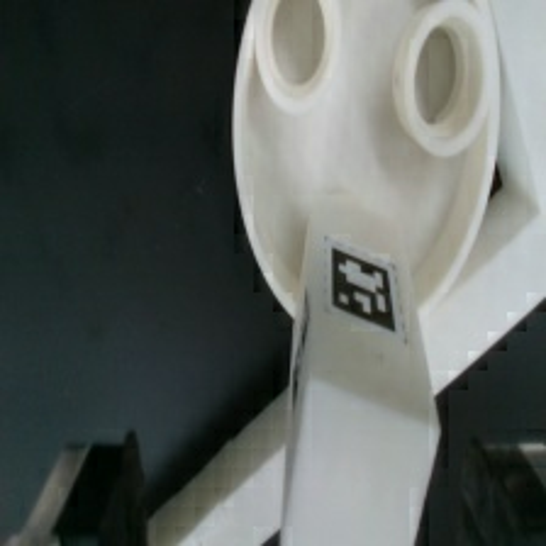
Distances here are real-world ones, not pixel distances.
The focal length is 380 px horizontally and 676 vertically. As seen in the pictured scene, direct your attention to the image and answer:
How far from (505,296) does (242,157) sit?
0.112 m

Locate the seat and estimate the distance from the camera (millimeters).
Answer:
(366, 147), 169 millimeters

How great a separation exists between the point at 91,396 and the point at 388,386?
0.164 m

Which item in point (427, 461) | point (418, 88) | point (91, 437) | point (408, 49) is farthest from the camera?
point (91, 437)

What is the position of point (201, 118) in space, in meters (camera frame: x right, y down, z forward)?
(-0.035, -0.039, 0.178)

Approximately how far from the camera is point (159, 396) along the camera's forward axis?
20.4 cm

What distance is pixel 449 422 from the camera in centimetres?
20.0

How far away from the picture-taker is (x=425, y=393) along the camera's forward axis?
0.353ft

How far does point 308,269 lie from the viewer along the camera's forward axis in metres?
0.130

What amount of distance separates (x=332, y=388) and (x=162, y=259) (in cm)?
11.5

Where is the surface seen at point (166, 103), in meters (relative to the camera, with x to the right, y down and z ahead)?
(-0.050, -0.043, 0.177)

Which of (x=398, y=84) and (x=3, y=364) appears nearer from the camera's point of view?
(x=398, y=84)

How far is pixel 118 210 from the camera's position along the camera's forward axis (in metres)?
0.187

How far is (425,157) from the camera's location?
0.168 meters

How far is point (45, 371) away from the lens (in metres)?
0.205

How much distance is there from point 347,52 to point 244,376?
102 millimetres

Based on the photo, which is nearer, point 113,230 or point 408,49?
point 408,49

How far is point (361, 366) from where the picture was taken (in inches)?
4.28
